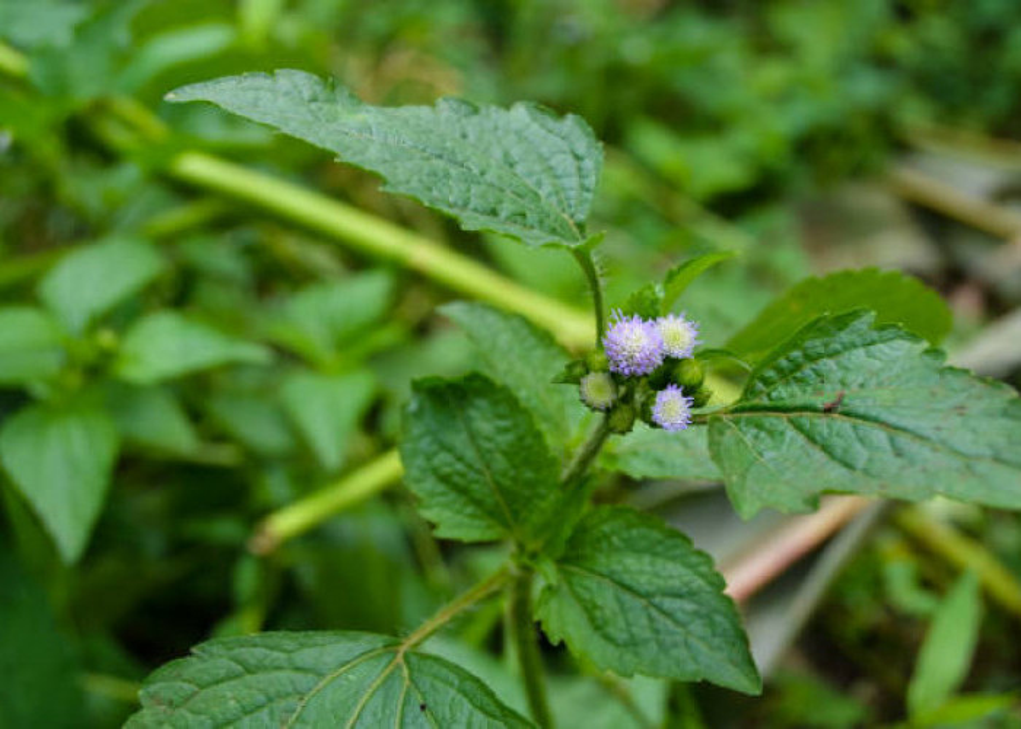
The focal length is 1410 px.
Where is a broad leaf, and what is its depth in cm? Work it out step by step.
Location: (436, 152)
Endpoints: (171, 94), (591, 196)
Span in the image = sqrt((591 - 171)^2 + (196 - 94)^2) = 432 px
Real span: about 3.9 cm
Depth = focal length * real span / span in the image = 1410 * 3.9 / 432 = 12.7 cm
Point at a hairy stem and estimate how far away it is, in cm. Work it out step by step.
Location: (457, 607)
Endpoints: (401, 648), (509, 570)
Span in the image = sqrt((509 - 401)^2 + (648 - 570)^2) = 133 px
Real span: about 1.3 cm
Depth = focal length * real span / span in the image = 1410 * 1.3 / 133 = 13.8 cm
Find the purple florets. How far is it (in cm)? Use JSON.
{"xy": [633, 346], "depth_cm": 12.4}
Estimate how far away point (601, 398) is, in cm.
12.6
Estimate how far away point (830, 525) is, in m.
0.209
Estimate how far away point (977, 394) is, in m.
0.118
